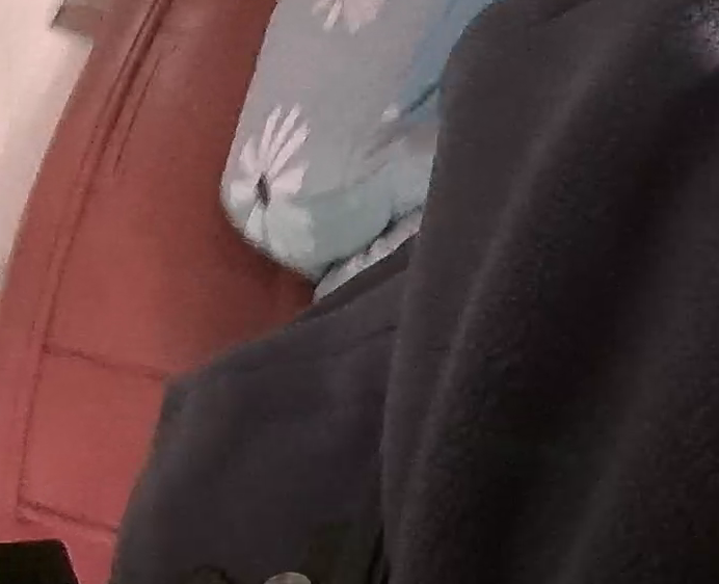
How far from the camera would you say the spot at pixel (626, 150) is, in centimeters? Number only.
8.1

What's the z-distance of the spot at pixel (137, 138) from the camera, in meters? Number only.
1.076

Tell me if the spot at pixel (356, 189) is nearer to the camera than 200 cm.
yes

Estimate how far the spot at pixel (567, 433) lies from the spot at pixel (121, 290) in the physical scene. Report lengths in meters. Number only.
1.017

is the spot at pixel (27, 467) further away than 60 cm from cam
yes

